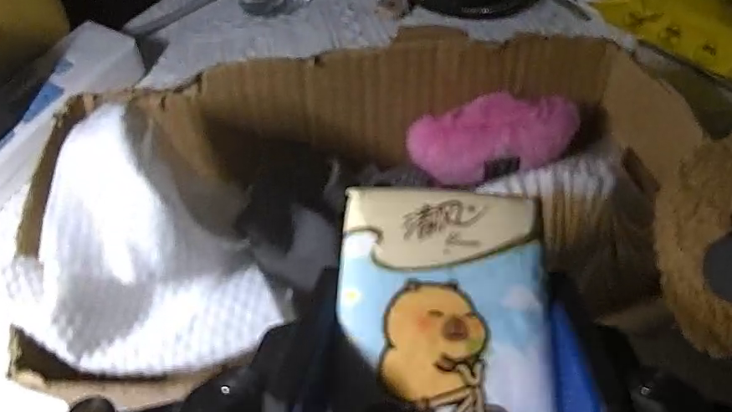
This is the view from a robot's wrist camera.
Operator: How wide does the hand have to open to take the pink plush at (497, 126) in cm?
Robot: 3.4 centimeters.
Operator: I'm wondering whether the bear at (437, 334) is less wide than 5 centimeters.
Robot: Yes.
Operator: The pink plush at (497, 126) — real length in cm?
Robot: 7.7 centimeters.
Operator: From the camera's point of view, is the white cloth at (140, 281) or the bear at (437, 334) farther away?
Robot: The white cloth.
